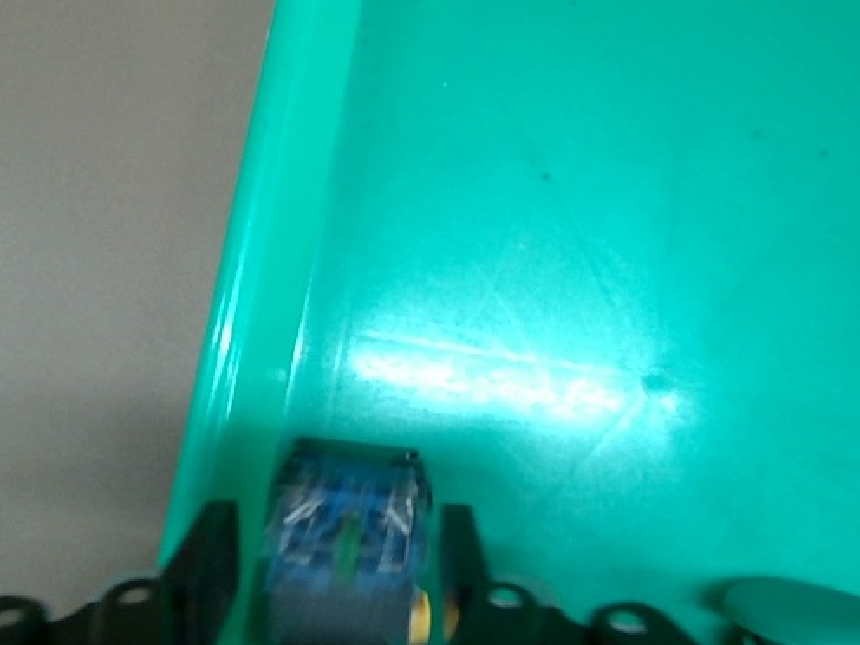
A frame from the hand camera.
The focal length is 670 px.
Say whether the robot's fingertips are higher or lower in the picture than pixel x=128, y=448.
The robot's fingertips are lower in the picture.

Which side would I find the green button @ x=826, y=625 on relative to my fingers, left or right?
The answer is right.

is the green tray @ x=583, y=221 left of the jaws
no

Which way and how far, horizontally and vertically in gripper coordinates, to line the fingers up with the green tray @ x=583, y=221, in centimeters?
Move the gripper 7.2 centimeters to the right and 7.8 centimeters up.

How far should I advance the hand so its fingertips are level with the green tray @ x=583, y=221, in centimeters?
Looks like 5.2 centimeters.

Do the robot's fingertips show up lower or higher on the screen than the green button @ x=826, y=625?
The robot's fingertips are higher in the 2D image.

